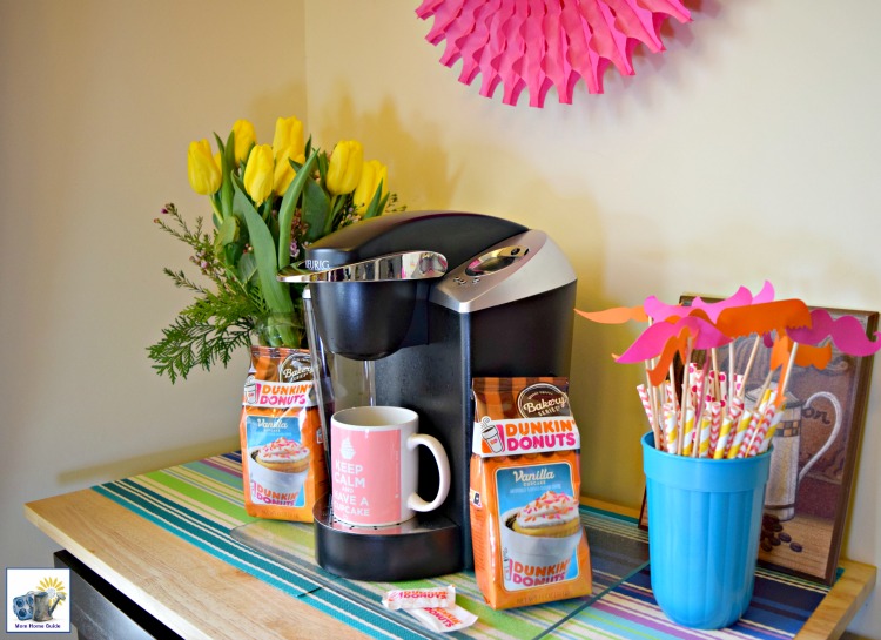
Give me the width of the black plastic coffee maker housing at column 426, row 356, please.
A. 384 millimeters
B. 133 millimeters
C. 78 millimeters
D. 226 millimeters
D. 226 millimeters
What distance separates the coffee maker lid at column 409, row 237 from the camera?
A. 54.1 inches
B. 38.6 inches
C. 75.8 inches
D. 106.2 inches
B. 38.6 inches
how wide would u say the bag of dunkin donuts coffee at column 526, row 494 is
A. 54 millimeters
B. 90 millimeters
B. 90 millimeters
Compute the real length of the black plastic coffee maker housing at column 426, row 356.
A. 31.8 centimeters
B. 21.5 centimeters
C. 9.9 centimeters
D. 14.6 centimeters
A. 31.8 centimeters
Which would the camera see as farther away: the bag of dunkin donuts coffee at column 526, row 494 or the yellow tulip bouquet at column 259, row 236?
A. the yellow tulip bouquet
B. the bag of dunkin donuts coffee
A. the yellow tulip bouquet
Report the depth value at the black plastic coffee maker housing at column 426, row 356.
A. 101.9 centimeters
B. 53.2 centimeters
A. 101.9 centimeters
